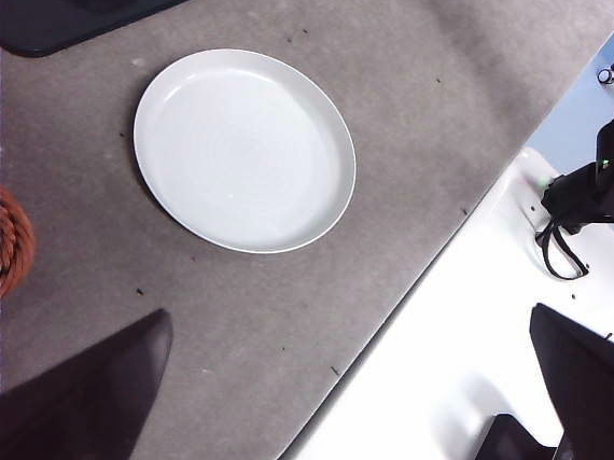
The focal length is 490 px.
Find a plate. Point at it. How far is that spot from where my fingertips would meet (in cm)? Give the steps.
Where the fingertips would meet: at (356, 319), depth ≈ 12.3 cm
Plate: at (245, 150), depth ≈ 42.0 cm
Ahead = object depth - fingertip depth = 42.0 - 12.3 = 29.7 cm
Right of the fingertips ≈ -9.4 cm
Down from the fingertips ≈ -7.4 cm
Straight-line distance = √(ahead² + right² + down²) = √(29.7² + (-9.4)² + (-7.4)²) = 32.0 cm
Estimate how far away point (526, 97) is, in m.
0.64
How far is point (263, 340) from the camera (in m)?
0.37
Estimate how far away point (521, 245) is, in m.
0.54
